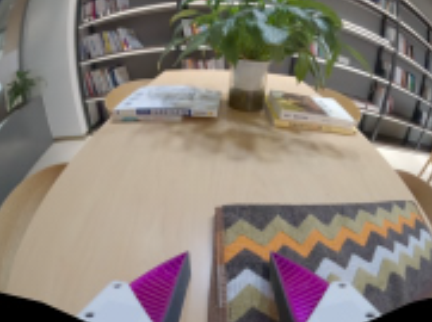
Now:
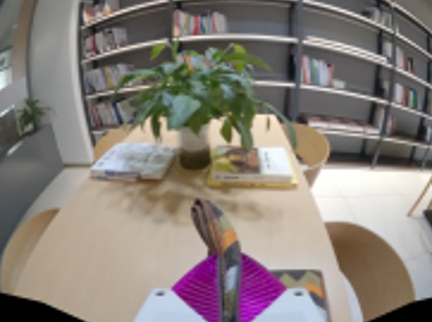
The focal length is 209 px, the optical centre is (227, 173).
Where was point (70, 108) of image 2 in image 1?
[63, 76]
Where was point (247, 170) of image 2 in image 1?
[313, 112]
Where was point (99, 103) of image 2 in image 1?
[94, 70]
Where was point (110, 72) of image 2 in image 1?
[109, 37]
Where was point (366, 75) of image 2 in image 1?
[369, 55]
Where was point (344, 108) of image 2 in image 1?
[346, 84]
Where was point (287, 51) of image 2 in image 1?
hidden
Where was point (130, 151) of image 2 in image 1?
[163, 91]
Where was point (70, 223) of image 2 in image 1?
[93, 172]
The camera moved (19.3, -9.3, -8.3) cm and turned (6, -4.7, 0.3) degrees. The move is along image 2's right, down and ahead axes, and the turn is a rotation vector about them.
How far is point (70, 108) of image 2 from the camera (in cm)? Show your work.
Match in image 1: (63, 76)
Lens distortion: too large to triangulate
Estimated depth ≈ 170.2 cm
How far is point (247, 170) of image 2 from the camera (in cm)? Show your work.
Match in image 1: (313, 112)
Lens distortion: too large to triangulate
Estimated depth ≈ 53.2 cm
